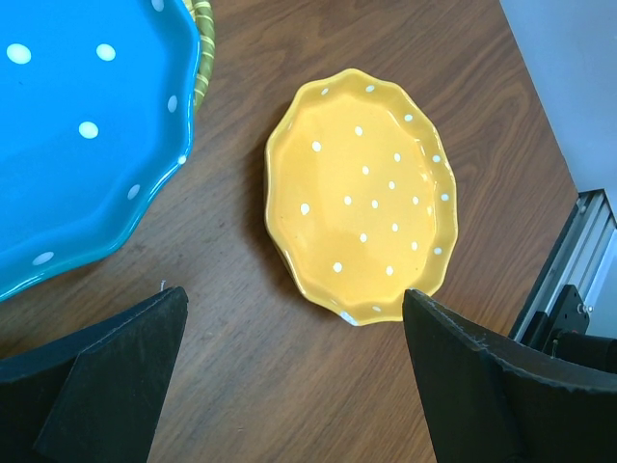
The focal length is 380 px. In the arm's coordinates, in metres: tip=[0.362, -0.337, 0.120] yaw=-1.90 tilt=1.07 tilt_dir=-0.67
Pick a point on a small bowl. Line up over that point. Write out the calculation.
Small bowl: pixel (361, 202)
Going straight down, the gripper lands at: (212, 291)
Gap right in the picture ≈ 0.114 m
Gap up in the picture ≈ 0.069 m
Picture right, in the arm's axes = (cos(yaw), sin(yaw)) = (cos(-1.90), sin(-1.90)) = (-0.323, -0.946)
Picture up, in the arm's axes = (-sin(yaw), cos(yaw)) = (0.946, -0.323)
Move = gap right * picture right + gap up * picture up = 0.114 * (-0.323, -0.946) + 0.069 * (0.946, -0.323) = (0.028, -0.130) m
Target = tip + move = (0.362, -0.337) + (0.028, -0.130) = (0.390, -0.467) m
Distance to move = sqrt(0.028^2 + (-0.130)^2) = 0.133 m
Lined up before moving (within 0.02 m)? 0.133 >= 0.02, so no
